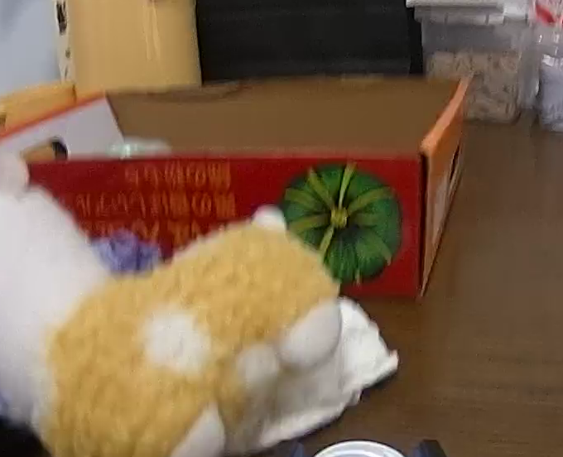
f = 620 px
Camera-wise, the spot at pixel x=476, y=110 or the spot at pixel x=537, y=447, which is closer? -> the spot at pixel x=537, y=447
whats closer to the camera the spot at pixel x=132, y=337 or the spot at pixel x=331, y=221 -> the spot at pixel x=132, y=337
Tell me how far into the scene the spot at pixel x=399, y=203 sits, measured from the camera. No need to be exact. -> around 10 in
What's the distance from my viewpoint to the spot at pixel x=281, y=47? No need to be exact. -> around 27 in
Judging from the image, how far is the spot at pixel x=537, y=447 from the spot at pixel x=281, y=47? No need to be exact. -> around 23 in
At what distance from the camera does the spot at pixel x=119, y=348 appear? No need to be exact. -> around 6 in
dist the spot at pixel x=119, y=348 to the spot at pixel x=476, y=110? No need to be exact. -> around 22 in
